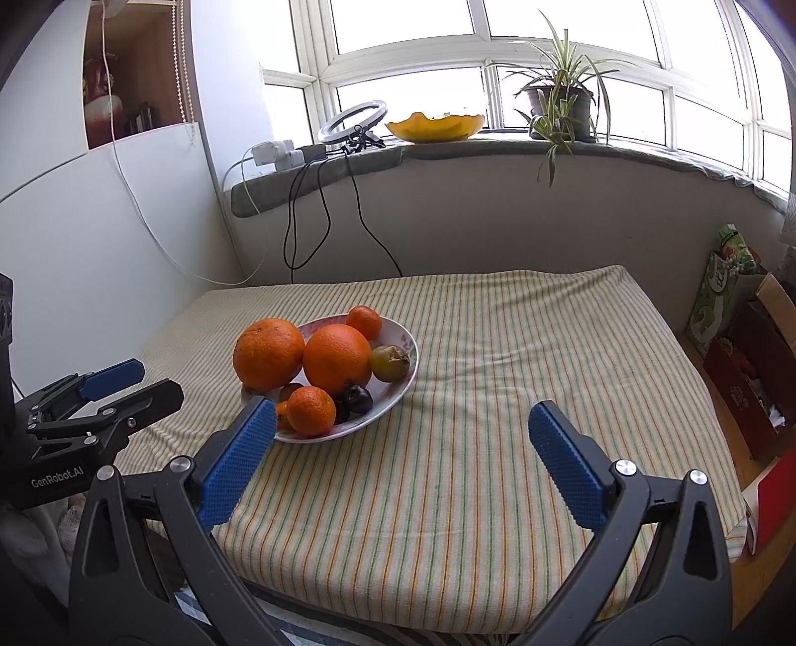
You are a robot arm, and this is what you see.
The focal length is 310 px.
Exchanging the potted plant with the brownish-green fruit near <388, 360>, does the potted plant travel toward the image's right or left side?
A) left
B) right
A) left
Looking through the back of a transparency of this image, is the brownish-green fruit near <388, 360> on the left or right of the potted plant?
A) right
B) left
A) right
